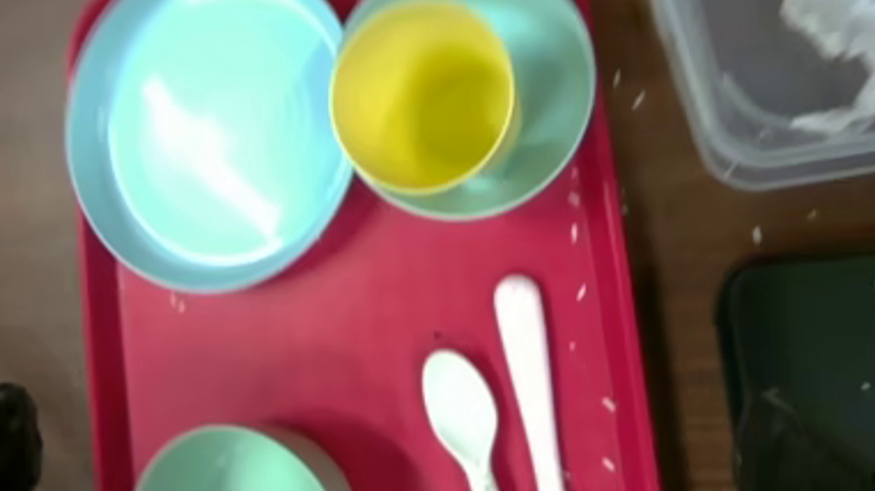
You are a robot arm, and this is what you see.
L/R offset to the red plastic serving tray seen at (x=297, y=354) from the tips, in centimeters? left 4.9 cm
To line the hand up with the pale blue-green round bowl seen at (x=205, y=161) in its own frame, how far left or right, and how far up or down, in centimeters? left 10.5 cm and down 11.1 cm
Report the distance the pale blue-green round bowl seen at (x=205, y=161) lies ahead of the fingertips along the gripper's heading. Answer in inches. around 12.2 in
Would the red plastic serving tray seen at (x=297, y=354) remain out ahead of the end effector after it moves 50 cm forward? no
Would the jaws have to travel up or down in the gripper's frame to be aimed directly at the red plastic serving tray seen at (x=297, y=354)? down
